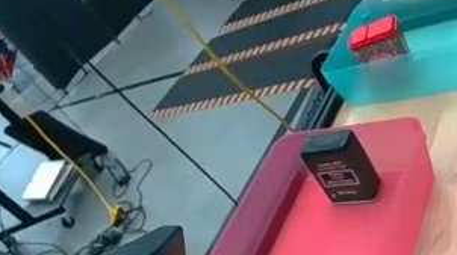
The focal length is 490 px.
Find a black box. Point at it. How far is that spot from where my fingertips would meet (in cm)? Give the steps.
Where the fingertips would meet: pixel (337, 254), depth: about 11.0 cm
Black box: pixel (333, 151), depth: about 49.8 cm
Forward = object depth - fingertip depth = 49.8 - 11.0 = 38.8 cm
Right of the fingertips: about 3.2 cm
Down from the fingertips: about -3.7 cm
Straight-line distance = sqrt(forward^2 + right^2 + down^2) = sqrt(38.8^2 + 3.2^2 + (-3.7)^2) = 39.1 cm
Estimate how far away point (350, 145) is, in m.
0.497
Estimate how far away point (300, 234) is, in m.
0.551
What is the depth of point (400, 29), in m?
0.638
